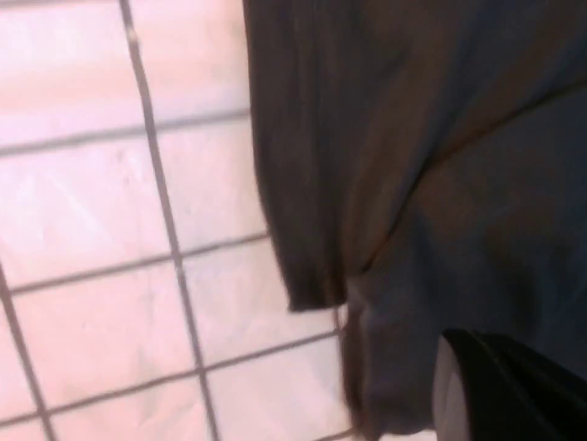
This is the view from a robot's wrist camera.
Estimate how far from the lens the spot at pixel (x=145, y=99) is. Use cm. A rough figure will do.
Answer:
16 cm from the camera.
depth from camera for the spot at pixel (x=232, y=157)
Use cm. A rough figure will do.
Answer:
Estimated at 17 cm.
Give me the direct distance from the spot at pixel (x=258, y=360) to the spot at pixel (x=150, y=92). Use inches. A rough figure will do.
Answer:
Approximately 4 in.
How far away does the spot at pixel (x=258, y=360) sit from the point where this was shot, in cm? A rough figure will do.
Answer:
The spot at pixel (x=258, y=360) sits about 19 cm away.
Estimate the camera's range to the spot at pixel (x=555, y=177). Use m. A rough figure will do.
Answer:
Around 0.21 m.
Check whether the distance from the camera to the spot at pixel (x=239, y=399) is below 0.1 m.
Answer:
no
